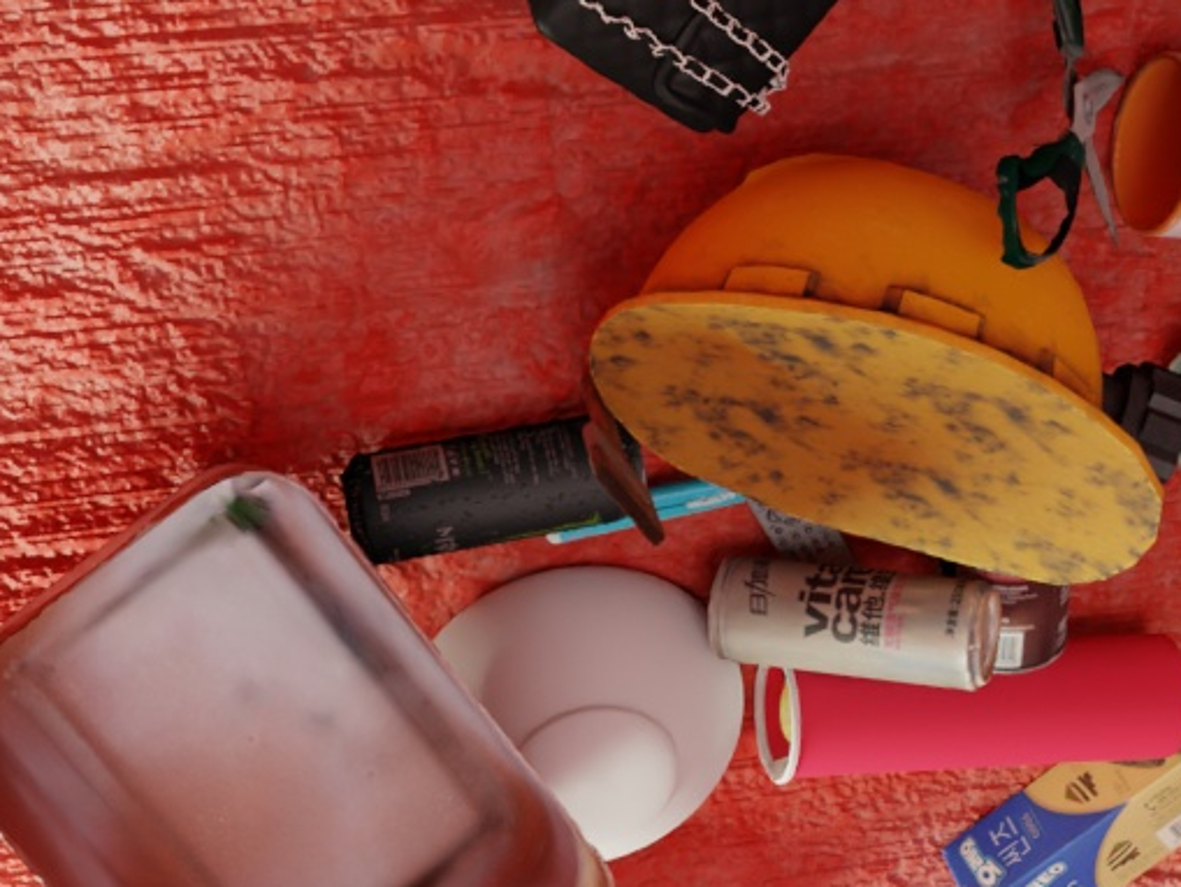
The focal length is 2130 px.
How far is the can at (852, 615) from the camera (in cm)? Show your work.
Edge pixels: (707, 606), (997, 637)
True size across the line of sight ≈ 14.3 cm
Size in pixels = √((997 - 707)² + (637 - 606)²) = 292 px
Depth = focal length × true size / size in pixels = 2130 × 14.3 / 292 = 104.3 cm
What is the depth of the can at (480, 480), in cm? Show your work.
Edge pixels: (345, 513), (593, 469)
True size across the line of sight ≈ 11.7 cm
Size in pixels = √((593 - 345)² + (513 - 469)²) = 252 px
Depth = focal length × true size / size in pixels = 2130 × 11.7 / 252 = 98.9 cm
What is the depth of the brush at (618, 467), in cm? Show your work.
Edge pixels: (582, 371), (665, 538)
True size across the line of sight ≈ 8.2 cm
Size in pixels = √((665 - 582)² + (538 - 371)²) = 186 px
Depth = focal length × true size / size in pixels = 2130 × 8.2 / 186 = 93.9 cm
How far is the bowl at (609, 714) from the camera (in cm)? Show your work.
Edge pixels: (497, 587), (687, 820)
True size across the line of sight ≈ 15.1 cm
Size in pixels = √((687 - 497)² + (820 - 587)²) = 301 px
Depth = focal length × true size / size in pixels = 2130 × 15.1 / 301 = 106.9 cm
